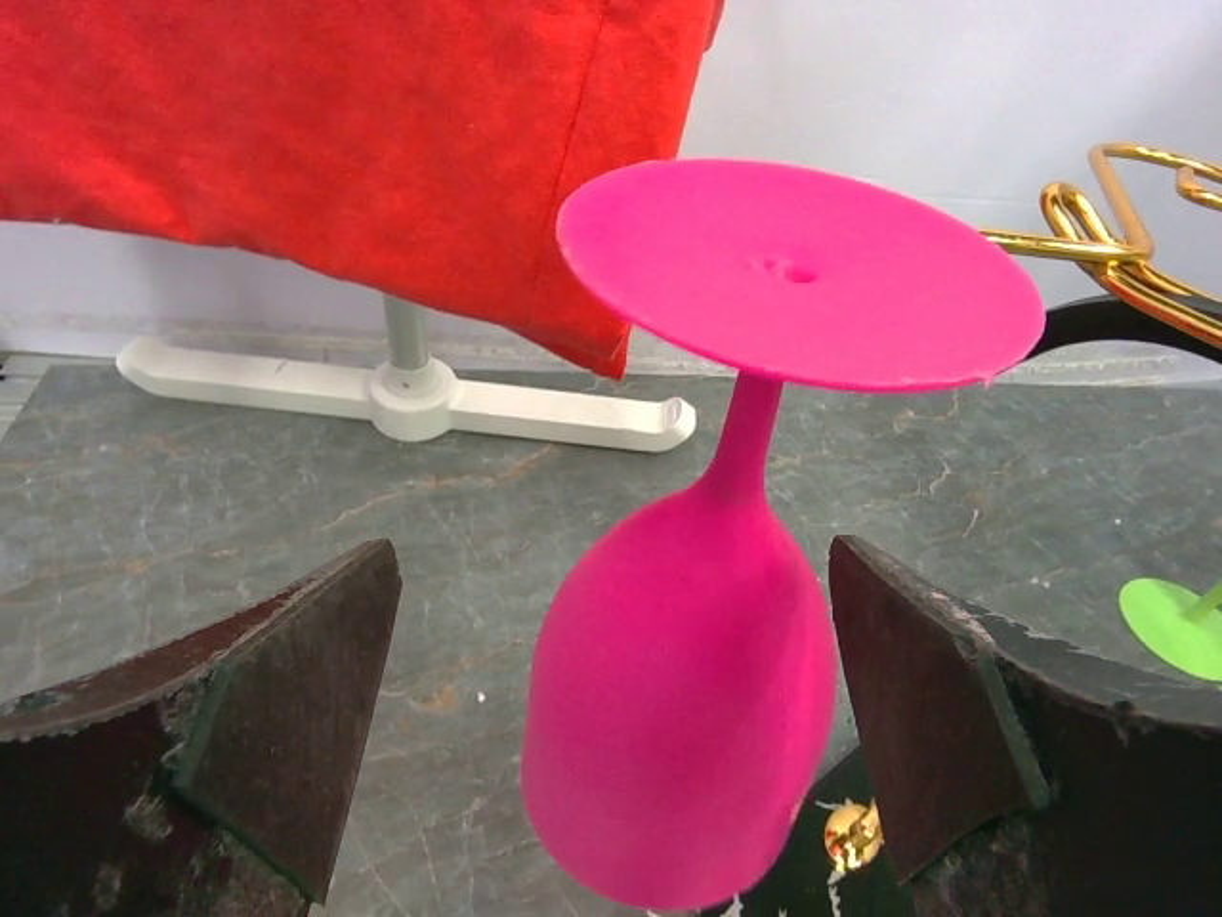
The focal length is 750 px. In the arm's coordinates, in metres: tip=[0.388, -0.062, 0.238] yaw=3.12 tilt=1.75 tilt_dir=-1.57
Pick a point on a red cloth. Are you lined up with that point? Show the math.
Red cloth: pixel (392, 144)
Where the gripper would land, going straight down: (610, 553)
Error right in the picture ~ -0.082 m
Error up in the picture ~ 0.169 m
Picture right, in the arm's axes = (cos(yaw), sin(yaw)) = (cos(3.12), sin(3.12)) = (-1.000, 0.022)
Picture up, in the arm's axes = (-sin(yaw), cos(yaw)) = (-0.022, -1.000)
Move = error right * picture right + error up * picture up = -0.082 * (-1.000, 0.022) + 0.169 * (-0.022, -1.000) = (0.078, -0.171) m
Target = tip + move = (0.388, -0.062) + (0.078, -0.171) = (0.466, -0.233) m
Length of the move = sqrt(0.078**2 + (-0.171)**2) = 0.188 m
Lined up (within 0.02 m)? 0.188 >= 0.02, so no
